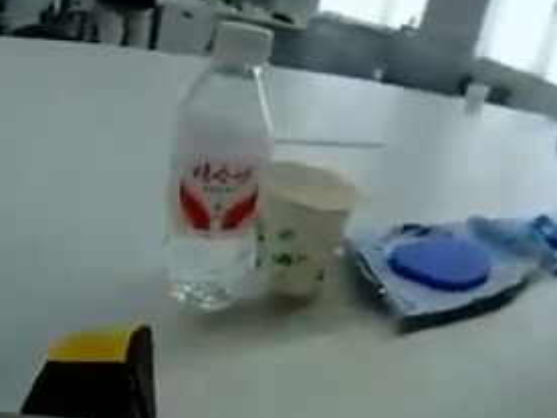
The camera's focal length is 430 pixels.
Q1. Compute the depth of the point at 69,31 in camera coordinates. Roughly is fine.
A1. 273 cm

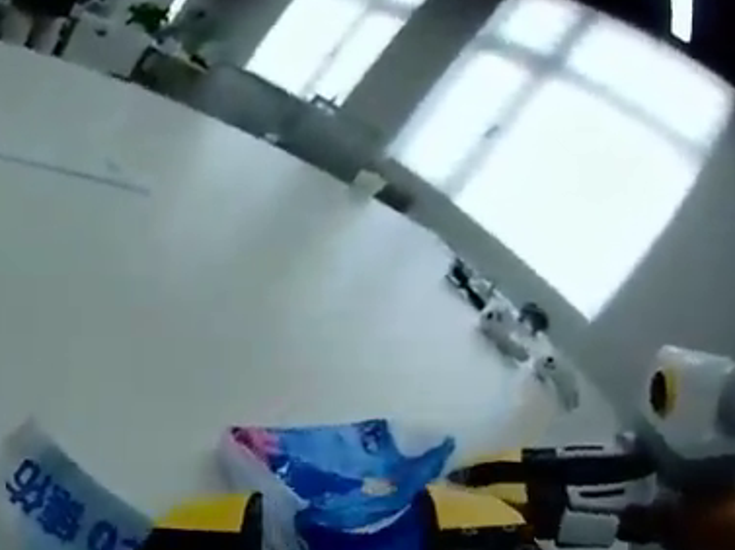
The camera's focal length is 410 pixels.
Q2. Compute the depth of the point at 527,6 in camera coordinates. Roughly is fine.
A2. 231 cm

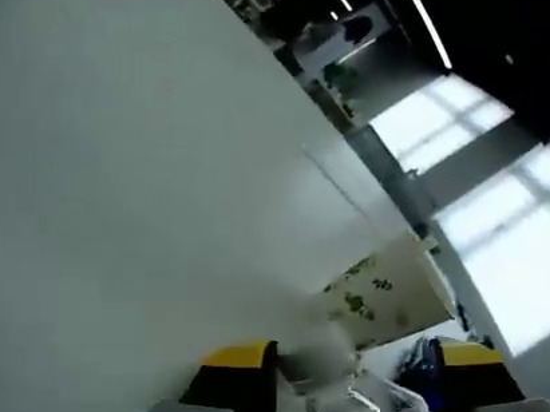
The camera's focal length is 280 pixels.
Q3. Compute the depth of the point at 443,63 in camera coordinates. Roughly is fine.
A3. 344 cm

